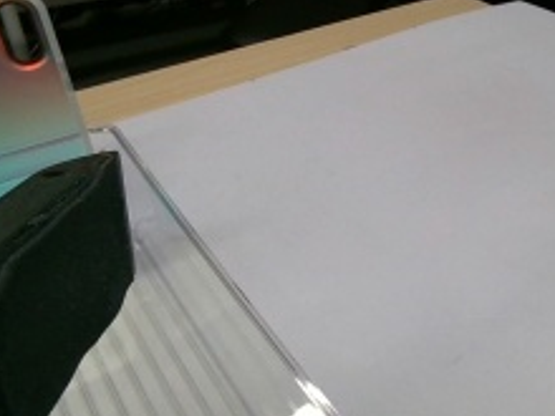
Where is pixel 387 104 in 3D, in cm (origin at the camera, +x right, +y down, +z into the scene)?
(9.3, -8.7, 45.1)

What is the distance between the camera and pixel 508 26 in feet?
1.89

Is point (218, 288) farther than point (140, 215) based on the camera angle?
No

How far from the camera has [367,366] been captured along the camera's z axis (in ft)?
0.88

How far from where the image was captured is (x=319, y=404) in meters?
0.26

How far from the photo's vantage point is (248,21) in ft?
3.48

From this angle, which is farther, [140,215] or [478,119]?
[478,119]

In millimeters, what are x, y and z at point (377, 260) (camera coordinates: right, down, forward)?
(59, 31, 321)

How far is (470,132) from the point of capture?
42.0 centimetres

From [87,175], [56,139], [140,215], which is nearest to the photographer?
[87,175]

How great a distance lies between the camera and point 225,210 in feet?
1.17

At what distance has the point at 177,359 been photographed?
0.28 meters

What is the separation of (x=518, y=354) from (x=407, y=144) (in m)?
0.19

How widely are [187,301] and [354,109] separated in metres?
0.22

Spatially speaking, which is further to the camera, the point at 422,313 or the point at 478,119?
the point at 478,119

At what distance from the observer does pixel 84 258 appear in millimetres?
85

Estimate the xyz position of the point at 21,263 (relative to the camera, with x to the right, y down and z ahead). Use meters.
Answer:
(-0.031, 0.007, 0.072)

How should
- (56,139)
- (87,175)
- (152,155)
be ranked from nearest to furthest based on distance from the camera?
(87,175)
(56,139)
(152,155)

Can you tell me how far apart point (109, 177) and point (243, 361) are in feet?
0.65

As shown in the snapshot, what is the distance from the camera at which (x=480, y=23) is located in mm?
584

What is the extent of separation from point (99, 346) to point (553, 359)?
0.740ft

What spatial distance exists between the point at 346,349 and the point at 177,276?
103 millimetres

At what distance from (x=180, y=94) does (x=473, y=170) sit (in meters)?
0.27
